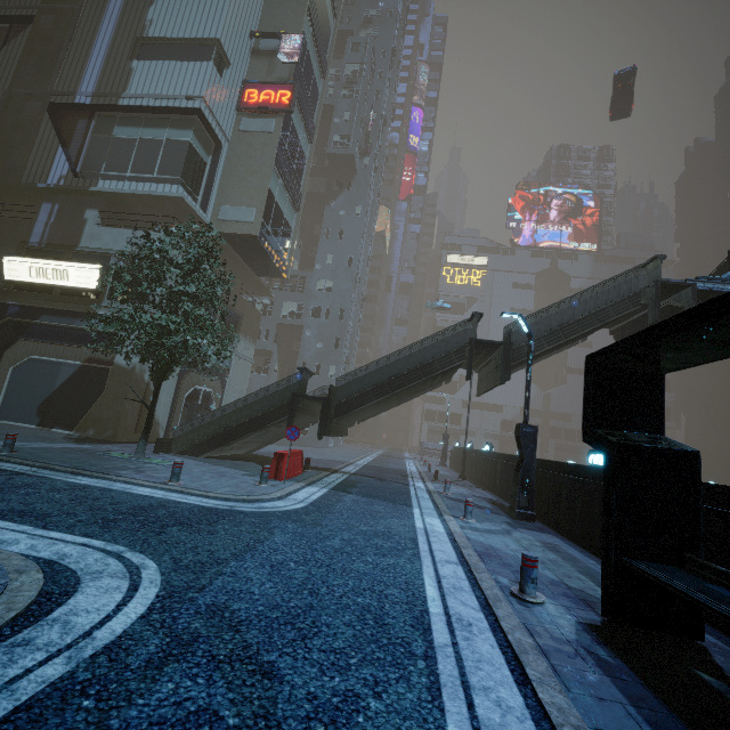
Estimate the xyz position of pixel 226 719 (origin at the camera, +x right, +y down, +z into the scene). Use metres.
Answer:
(-0.93, 2.37, 2.44)

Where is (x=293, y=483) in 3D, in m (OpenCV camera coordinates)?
(-2.35, 3.90, 12.05)

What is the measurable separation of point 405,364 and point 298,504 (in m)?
7.51

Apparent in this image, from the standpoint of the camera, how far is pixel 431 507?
11.8 m

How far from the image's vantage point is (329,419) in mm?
13938

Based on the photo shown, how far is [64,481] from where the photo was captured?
803cm

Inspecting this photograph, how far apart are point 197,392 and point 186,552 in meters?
18.6

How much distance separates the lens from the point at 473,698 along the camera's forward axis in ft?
9.82

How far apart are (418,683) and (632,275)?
1674 cm

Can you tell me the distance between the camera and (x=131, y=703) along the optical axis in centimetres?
245

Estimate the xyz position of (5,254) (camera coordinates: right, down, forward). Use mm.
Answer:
(-18378, -5621, 18641)

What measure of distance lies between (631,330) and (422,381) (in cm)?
1069

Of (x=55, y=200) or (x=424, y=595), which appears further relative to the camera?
(x=55, y=200)

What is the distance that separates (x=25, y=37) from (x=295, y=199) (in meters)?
17.3

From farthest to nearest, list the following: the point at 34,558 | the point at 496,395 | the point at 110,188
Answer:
the point at 496,395
the point at 110,188
the point at 34,558

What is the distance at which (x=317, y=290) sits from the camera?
1523 inches

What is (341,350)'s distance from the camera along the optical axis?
37.0 meters

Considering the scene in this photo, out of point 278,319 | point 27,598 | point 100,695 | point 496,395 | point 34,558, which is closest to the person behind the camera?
point 100,695

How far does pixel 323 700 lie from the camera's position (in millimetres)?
2727

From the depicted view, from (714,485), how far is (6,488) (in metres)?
12.3

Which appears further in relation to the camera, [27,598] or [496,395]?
[496,395]

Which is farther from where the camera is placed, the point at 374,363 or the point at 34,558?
the point at 374,363

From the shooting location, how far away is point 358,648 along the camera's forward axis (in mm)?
3453
